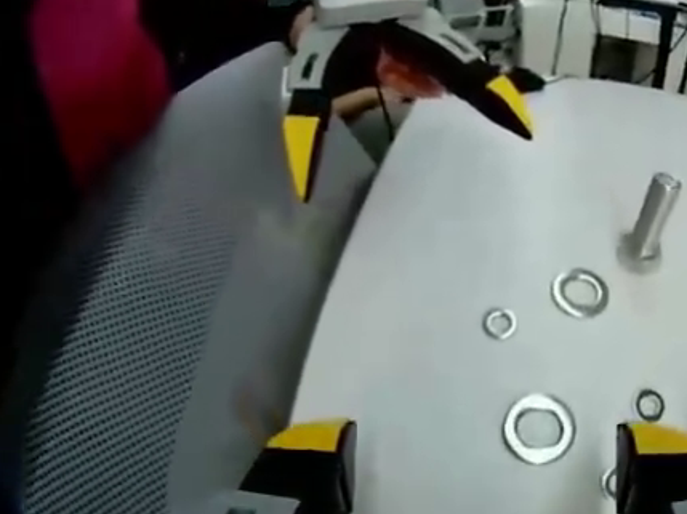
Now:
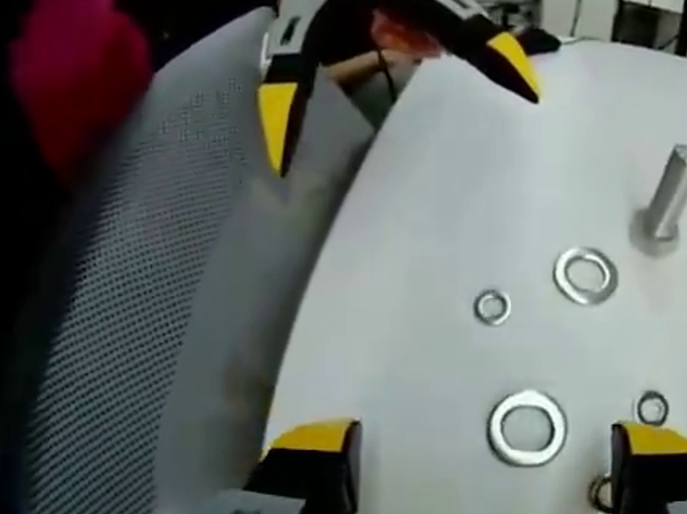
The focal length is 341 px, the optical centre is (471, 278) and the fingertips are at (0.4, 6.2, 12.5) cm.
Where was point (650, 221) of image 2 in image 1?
[636, 242]
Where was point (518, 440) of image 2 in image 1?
[531, 440]
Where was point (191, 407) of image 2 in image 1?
[208, 430]
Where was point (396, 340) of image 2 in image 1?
[410, 356]
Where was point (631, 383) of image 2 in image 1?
[629, 385]
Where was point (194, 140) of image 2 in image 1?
[211, 164]
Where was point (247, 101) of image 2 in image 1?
[264, 131]
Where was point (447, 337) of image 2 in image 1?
[457, 352]
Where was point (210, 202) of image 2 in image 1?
[224, 229]
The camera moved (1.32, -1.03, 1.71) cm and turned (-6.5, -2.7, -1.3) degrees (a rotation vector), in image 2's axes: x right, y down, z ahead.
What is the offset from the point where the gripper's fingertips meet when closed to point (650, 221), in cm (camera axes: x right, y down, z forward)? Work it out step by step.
Match in image 1: (636, 242)
Lens distortion: too large to triangulate
Depth ≈ 17.4 cm
Right of the camera ≈ 10.3 cm
Down from the camera ≈ -3.3 cm
Offset = (right, down, depth) - fingertips = (10.3, -3.3, 17.4) - (0.4, 6.2, 12.5) = (9.9, -9.5, 4.9) cm
Would the fingertips close on that exact spot? no
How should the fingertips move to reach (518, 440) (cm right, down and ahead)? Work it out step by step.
Match in image 1: (531, 440)
Lens distortion: large, but it has little effect on this depth
Without the rotation = (531, 440) rotated by (6.5, 2.7, 1.3) degrees = (541, 397)
Shift in y = 397 - 440 = -43 px
Pixels from centre = 397 - 278 = 119 px
Depth = (focal length · move down - pixels from centre · move ahead) / shift = (341 · (-1.03) - 119 · 1.71) / (-43) = (-351.23 - 203.49) / (-43) = -554.72 / (-43) = 12.9 cm
Right of the camera ≈ 1.9 cm
Down from the camera ≈ 6.7 cm
Offset = (right, down, depth) - fingertips = (1.9, 6.7, 12.9) - (0.4, 6.2, 12.5) = (1.5, 0.5, 0.4) cm
Would the fingertips close on that exact spot? yes
